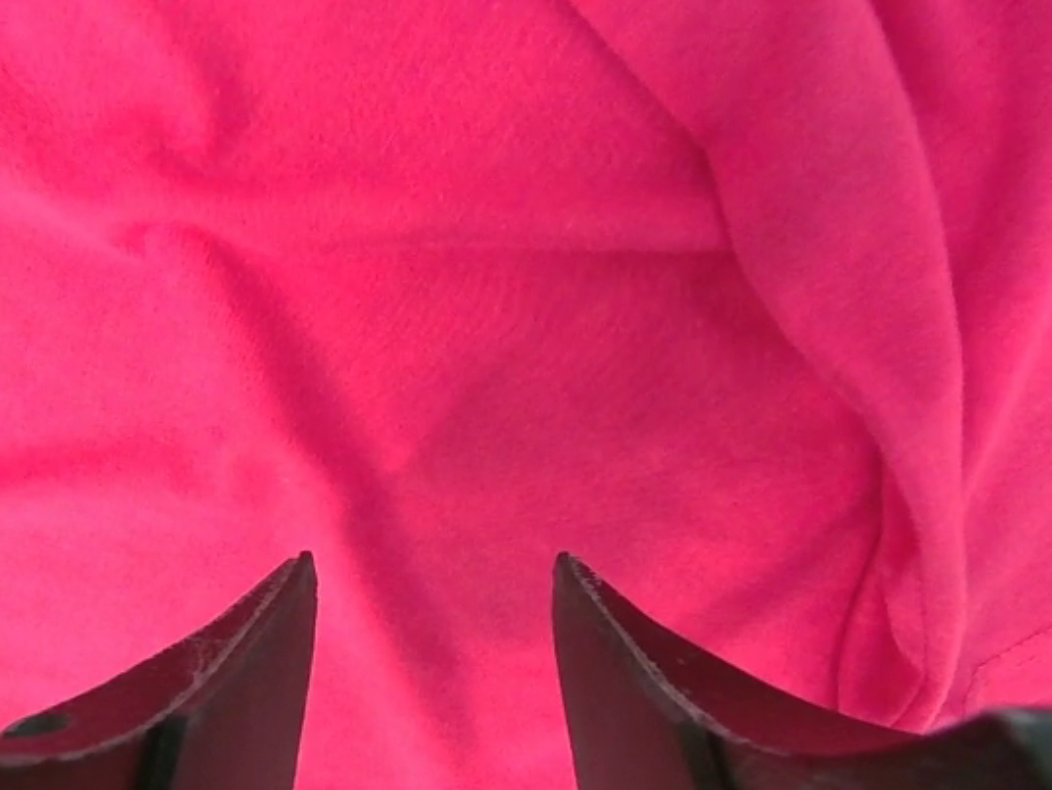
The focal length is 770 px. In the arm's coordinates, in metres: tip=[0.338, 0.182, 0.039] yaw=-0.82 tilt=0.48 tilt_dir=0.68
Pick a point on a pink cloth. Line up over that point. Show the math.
Pink cloth: at (435, 295)
Where the gripper would land: (429, 521)
Gap right in the image ≈ 0.001 m
Gap up in the image ≈ 0.051 m
Image right, in the arm's axes = (cos(yaw), sin(yaw)) = (cos(-0.82), sin(-0.82)) = (0.682, -0.731)
Image up, in the arm's axes = (-sin(yaw), cos(yaw)) = (0.731, 0.682)
Move = gap right · image right + gap up · image up = 0.001 · (0.682, -0.731) + 0.051 · (0.731, 0.682) = (0.038, 0.034) m
Target = tip + move = (0.338, 0.182) + (0.038, 0.034) = (0.376, 0.216) m
Length of the move = √(0.038² + 0.034²) = 0.051 m
Lined up before moving (within 0.02 m)? 0.051 ≥ 0.02, so no
